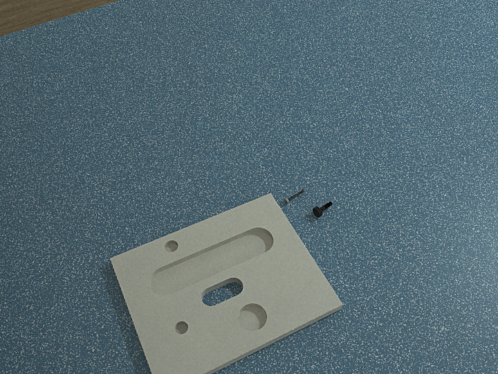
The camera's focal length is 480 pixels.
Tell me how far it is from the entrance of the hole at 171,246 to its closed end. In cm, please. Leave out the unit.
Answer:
0.7
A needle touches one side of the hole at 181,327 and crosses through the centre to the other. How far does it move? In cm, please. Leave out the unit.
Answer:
1.3
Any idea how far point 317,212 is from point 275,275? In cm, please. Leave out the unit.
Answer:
9.2
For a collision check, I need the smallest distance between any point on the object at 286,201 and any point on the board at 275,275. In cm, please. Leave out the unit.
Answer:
1.2
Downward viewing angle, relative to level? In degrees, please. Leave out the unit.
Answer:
53
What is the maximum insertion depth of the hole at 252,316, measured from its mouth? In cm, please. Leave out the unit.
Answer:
0.7
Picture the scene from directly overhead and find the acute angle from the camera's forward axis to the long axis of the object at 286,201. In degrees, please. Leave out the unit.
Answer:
54
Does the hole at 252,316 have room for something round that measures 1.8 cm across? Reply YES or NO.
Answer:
YES
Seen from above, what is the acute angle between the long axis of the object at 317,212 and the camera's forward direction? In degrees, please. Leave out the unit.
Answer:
54
